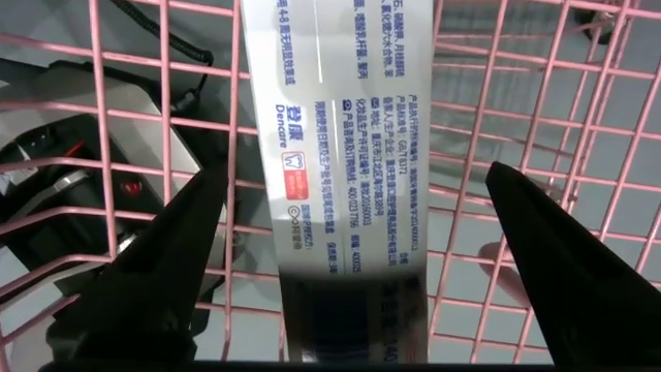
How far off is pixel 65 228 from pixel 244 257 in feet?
1.20

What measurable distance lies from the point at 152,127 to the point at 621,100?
0.93m

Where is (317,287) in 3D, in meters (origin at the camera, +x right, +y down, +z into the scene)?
(-0.003, 0.027, 0.091)

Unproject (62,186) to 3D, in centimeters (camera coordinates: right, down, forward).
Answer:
(-47.1, -0.4, 58.8)

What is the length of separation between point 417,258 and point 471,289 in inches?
32.50

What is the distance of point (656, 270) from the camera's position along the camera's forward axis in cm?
75.7

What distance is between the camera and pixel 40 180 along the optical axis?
0.59m

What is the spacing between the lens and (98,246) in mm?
586

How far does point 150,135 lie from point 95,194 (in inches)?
7.48

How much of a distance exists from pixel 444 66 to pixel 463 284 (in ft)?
1.67

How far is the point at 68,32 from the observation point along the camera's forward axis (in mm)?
657

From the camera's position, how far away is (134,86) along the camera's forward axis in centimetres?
50.1

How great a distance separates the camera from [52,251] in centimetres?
56.5

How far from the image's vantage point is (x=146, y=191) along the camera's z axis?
54.3 cm

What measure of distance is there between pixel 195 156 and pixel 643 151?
2.930 feet

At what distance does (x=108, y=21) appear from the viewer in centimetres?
64.7

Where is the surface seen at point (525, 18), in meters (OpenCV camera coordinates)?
(0.371, -0.323, 0.627)

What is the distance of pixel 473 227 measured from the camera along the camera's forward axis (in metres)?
0.78
